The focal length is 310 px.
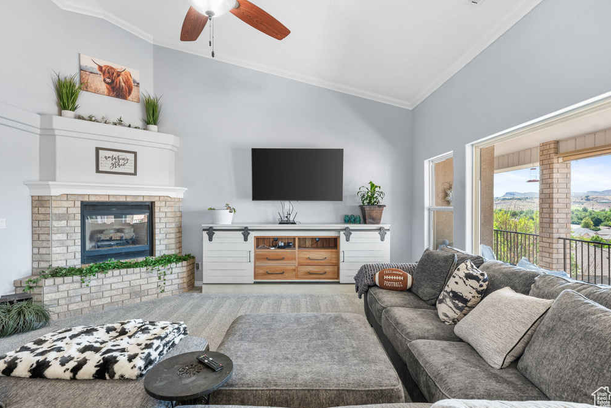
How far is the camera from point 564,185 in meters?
2.18

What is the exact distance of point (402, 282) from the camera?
2765 millimetres

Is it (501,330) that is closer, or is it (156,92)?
(501,330)

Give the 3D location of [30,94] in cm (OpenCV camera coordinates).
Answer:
(-301, -120, 334)

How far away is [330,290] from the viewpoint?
4.28 metres

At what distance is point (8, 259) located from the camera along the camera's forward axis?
10.3ft

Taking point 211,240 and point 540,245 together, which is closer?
point 540,245

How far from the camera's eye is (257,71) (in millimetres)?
4676

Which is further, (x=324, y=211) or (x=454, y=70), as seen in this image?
(x=324, y=211)

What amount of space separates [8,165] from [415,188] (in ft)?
16.4

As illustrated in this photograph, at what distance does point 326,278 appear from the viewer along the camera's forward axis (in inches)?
169

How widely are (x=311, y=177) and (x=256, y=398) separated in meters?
3.40

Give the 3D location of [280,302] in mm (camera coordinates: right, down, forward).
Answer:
(-313, 1247, 3871)

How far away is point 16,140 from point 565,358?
15.4 ft

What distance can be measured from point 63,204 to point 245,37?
298 centimetres

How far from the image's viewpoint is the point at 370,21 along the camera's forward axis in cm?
298

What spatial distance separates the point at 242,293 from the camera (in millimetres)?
4258

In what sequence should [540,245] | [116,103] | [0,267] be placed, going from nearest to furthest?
[540,245] → [0,267] → [116,103]

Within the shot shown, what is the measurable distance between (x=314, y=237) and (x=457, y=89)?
8.59ft

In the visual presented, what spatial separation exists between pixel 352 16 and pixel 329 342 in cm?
290

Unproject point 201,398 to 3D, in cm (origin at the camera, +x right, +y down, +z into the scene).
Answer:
(-46, 87, 136)

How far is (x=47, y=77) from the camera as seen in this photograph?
3.54 meters

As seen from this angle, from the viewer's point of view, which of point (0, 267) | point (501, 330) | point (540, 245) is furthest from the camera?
point (0, 267)
